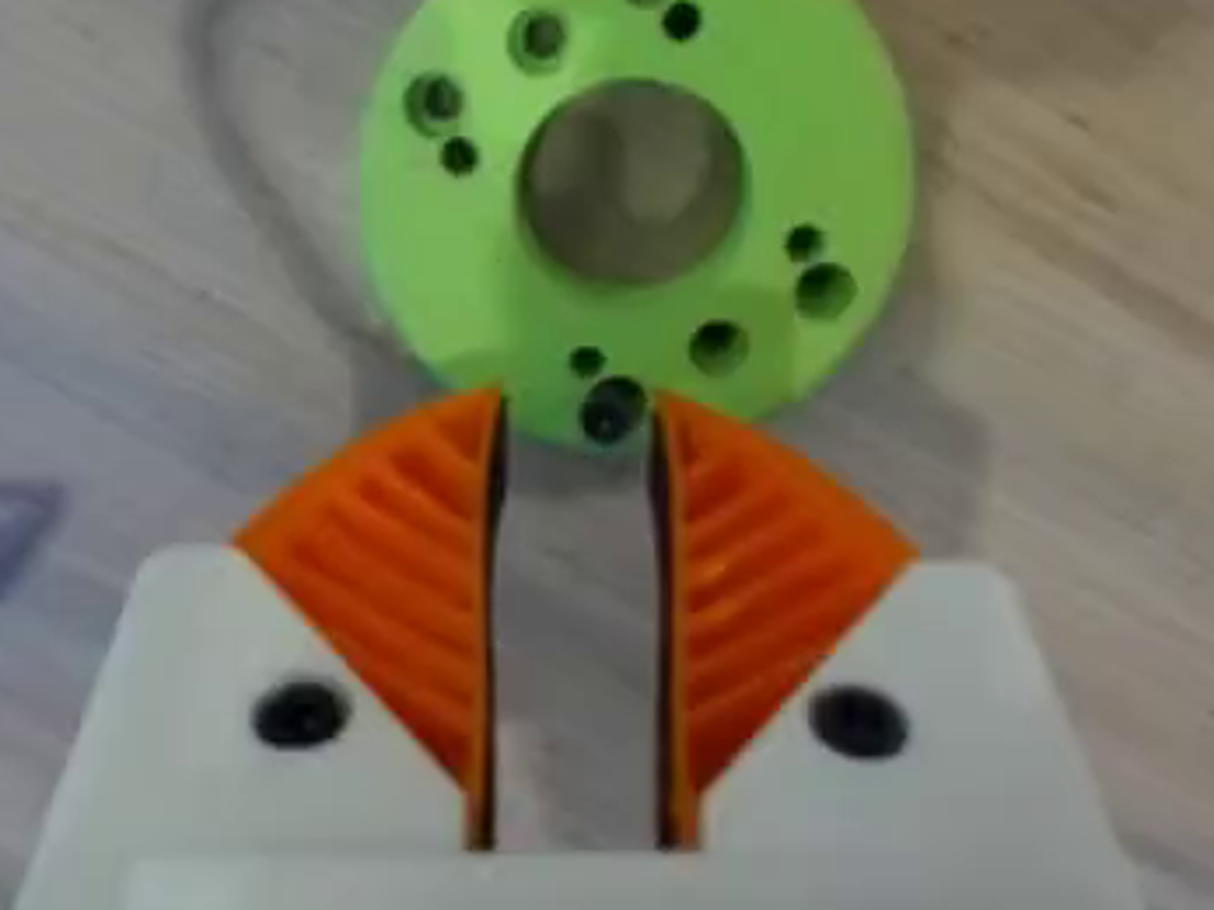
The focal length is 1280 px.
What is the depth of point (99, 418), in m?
0.24
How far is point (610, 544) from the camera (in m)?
0.25
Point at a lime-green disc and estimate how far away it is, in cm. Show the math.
Pixel: (634, 15)
Edge pixels: (362, 173), (911, 173)
Span in the image = 911 - 362 = 549 px
Physical span: about 8.8 cm
Depth = focal length * physical span / span in the image = 1280 * 8.8 / 549 = 20.5 cm
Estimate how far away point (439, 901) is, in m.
0.11
